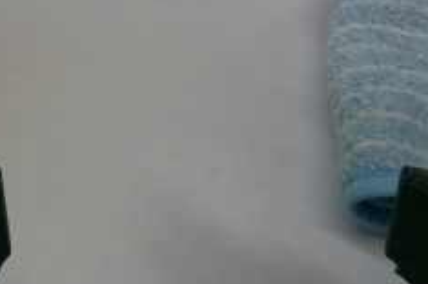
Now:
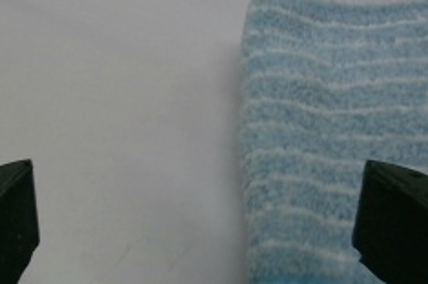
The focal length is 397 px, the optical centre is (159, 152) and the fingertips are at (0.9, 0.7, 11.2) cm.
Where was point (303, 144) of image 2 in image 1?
[397, 62]
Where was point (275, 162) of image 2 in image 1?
[368, 77]
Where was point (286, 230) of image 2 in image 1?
[383, 131]
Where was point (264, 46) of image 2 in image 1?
out of view
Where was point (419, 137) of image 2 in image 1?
out of view
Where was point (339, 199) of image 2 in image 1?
out of view
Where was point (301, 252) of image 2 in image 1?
[399, 149]
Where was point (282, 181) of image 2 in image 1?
[376, 91]
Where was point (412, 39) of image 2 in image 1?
out of view
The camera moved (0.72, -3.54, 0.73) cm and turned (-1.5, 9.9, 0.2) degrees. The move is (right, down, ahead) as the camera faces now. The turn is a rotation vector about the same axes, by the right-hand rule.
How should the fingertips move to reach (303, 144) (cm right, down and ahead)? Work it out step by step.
Same point in image 1: (397, 62)
Lens distortion: small
Without the rotation = (397, 62) rotated by (1.5, -9.9, -0.2) degrees = (313, 58)
Shift in y = 58 - 144 = -86 px
Pixels from centre = 58 - 152 = -94 px
Depth = (focal length * move down - pixels from centre * move ahead) / shift = (397 * (-3.54) - (-94) * 0.73) / (-86) = (-1405.38 - (-68.62)) / (-86) = -1336.76 / (-86) = 15.5 cm
Right of the camera = (x - centre x) * depth / focal length = (303 - 159) * 15.5 / 397 = 5.6 cm
Down from the camera = (y - centre y) * depth / focal length = (144 - 152) * 15.5 / 397 = -0.3 cm
Offset = (right, down, depth) - fingertips = (5.6, -0.3, 15.5) - (0.9, 0.7, 11.2) = (4.7, -1.0, 4.3) cm
Between the fingers? no
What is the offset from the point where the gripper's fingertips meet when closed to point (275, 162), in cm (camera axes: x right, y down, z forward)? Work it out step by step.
Same point in image 1: (368, 77)
Lens distortion: small
Without the rotation = (368, 77) rotated by (1.5, -9.9, -0.2) degrees = (288, 71)
Shift in y = 71 - 162 = -91 px
Pixels from centre = 71 - 152 = -81 px
Depth = (focal length * move down - pixels from centre * move ahead) / shift = (397 * (-3.54) - (-81) * 0.73) / (-91) = (-1405.38 - (-59.13)) / (-91) = -1346.25 / (-91) = 14.8 cm
Right of the camera = (x - centre x) * depth / focal length = (275 - 159) * 14.8 / 397 = 4.3 cm
Down from the camera = (y - centre y) * depth / focal length = (162 - 152) * 14.8 / 397 = 0.4 cm
Offset = (right, down, depth) - fingertips = (4.3, 0.4, 14.8) - (0.9, 0.7, 11.2) = (3.4, -0.3, 3.6) cm
Between the fingers? no
